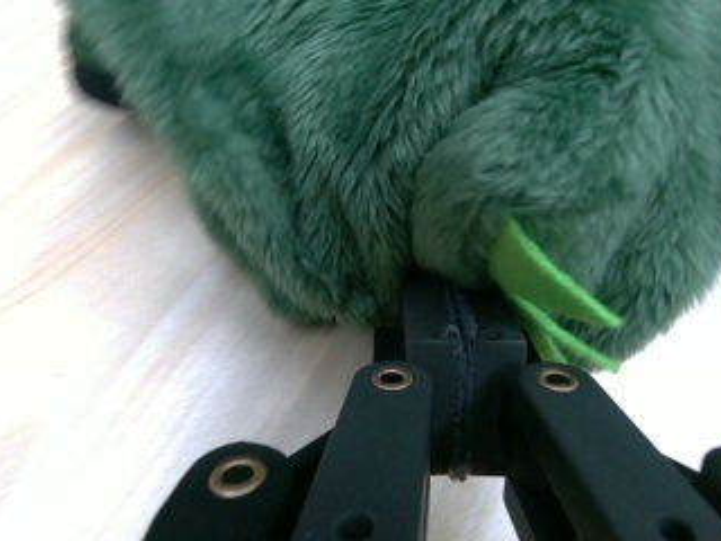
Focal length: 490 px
**Question:** The spot at (x=269, y=242) or the fur at pixel (x=465, y=145), which one's closer?
**Answer:** The fur at pixel (x=465, y=145).

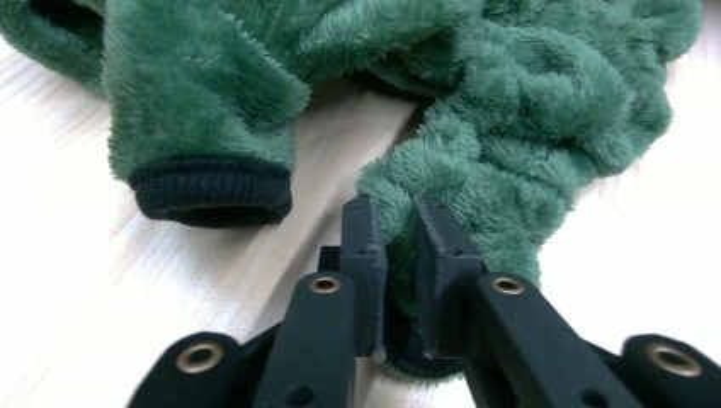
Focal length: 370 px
**Question:** The spot at (x=648, y=119) or the dark ribbed cuff at pixel (x=208, y=186), which one's closer?
**Answer:** The dark ribbed cuff at pixel (x=208, y=186).

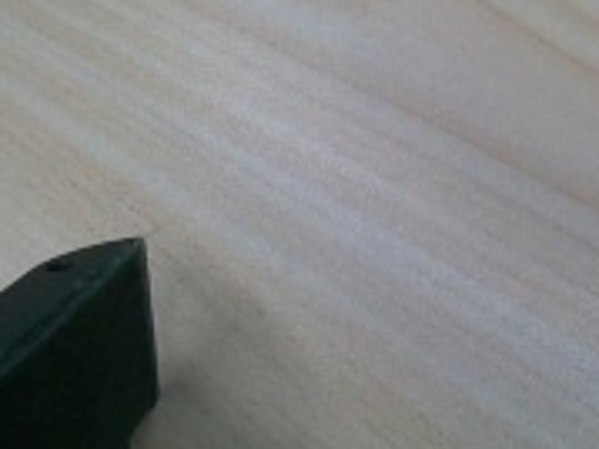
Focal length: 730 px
**Question:** The woodgrain table at pixel (x=466, y=65) or the spot at (x=45, y=279), which one's closer?
**Answer:** The spot at (x=45, y=279).

